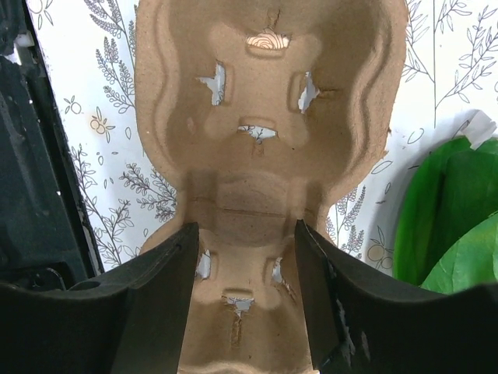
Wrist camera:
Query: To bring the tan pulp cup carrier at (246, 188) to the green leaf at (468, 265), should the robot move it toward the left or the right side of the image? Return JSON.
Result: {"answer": "right"}
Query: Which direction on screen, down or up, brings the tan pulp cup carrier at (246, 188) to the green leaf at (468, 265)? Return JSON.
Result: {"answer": "down"}
